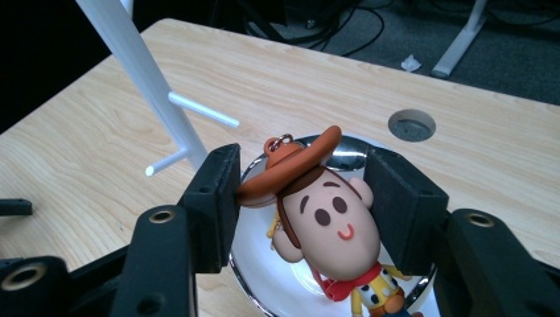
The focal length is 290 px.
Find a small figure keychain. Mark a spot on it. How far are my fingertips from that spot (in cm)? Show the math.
Where the fingertips would meet: at (302, 175), depth ≈ 11.2 cm
Small figure keychain: at (324, 233), depth ≈ 8.5 cm
Ahead = object depth - fingertip depth = 8.5 - 11.2 = -2.7 cm
Right of the fingertips ≈ 0.4 cm
Down from the fingertips ≈ 1.6 cm
Straight-line distance = √(ahead² + right² + down²) = √((-2.7)² + 0.4² + 1.6²) = 3.2 cm
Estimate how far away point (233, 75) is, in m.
0.432
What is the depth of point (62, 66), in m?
0.891
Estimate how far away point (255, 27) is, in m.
1.512
